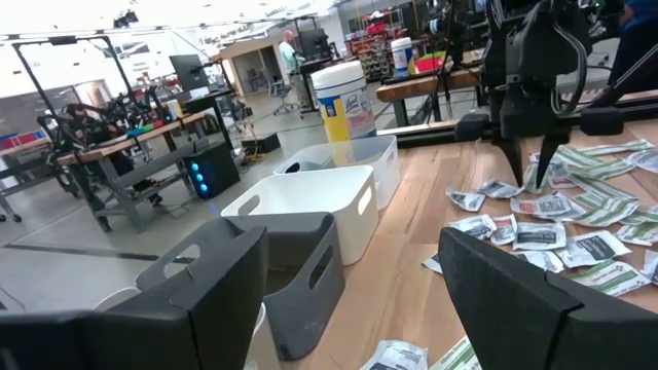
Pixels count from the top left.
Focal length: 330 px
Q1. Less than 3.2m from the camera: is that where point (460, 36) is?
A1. yes

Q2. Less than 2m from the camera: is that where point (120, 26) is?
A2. no

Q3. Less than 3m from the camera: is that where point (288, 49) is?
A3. no

